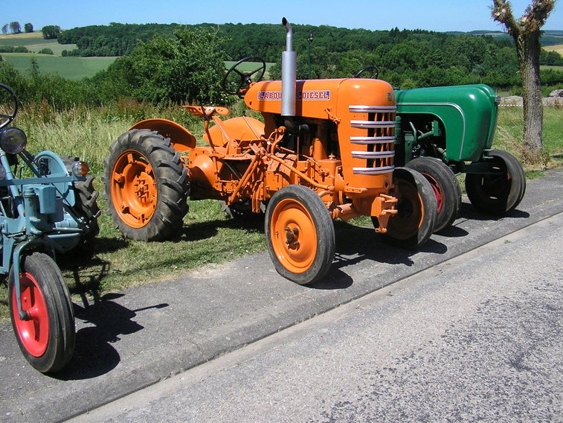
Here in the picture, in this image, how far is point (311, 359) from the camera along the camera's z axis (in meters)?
3.70

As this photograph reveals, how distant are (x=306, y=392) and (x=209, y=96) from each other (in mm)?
16768

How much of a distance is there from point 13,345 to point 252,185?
112 inches

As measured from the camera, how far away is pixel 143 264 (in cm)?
532

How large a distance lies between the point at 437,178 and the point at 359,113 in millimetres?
1901

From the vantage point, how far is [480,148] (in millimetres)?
7062

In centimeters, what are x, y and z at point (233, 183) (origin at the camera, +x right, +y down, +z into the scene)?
(-53, -31, 614)

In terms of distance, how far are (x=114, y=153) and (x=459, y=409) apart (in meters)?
4.78

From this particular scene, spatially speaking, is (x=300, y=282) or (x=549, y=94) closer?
(x=300, y=282)

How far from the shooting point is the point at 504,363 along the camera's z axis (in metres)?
3.66

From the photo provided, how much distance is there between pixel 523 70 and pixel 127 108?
920 cm

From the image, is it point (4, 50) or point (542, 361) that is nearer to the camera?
point (542, 361)

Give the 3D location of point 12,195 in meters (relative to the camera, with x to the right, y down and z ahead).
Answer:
(-1.97, -0.12, 4.06)

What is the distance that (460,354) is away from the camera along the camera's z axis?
3.78 metres

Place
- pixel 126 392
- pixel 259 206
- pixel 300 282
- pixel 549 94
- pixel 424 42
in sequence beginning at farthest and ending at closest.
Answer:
pixel 549 94 → pixel 424 42 → pixel 259 206 → pixel 300 282 → pixel 126 392

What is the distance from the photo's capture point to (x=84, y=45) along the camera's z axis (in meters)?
43.5

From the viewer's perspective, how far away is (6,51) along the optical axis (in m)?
39.6

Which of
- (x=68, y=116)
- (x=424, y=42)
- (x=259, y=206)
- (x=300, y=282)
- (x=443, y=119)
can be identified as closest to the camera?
(x=300, y=282)

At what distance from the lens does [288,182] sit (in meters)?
5.47

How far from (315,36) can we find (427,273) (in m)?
13.2

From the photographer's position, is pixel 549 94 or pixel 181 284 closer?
pixel 181 284

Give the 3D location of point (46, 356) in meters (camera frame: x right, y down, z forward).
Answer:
(-1.36, 0.84, 3.22)

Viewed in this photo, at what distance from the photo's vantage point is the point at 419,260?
5.66m
